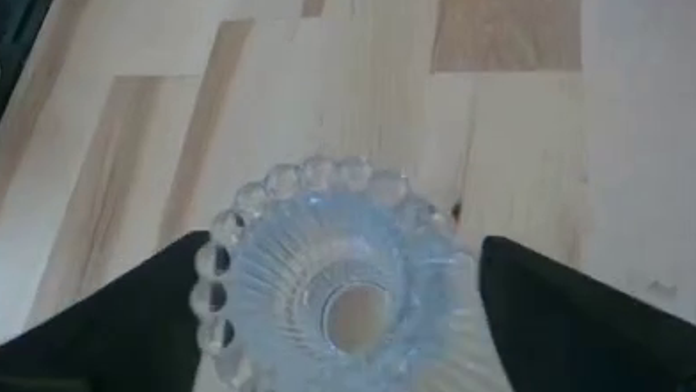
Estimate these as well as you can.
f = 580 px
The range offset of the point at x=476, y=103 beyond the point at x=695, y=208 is 1.0 inches.
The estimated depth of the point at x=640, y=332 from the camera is 2.8 inches.
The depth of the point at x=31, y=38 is 9.8 inches.
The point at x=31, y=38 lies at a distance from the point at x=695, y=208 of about 10.4 inches.
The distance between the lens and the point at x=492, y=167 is 6.9 inches.
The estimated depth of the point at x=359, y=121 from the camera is 7.5 inches.
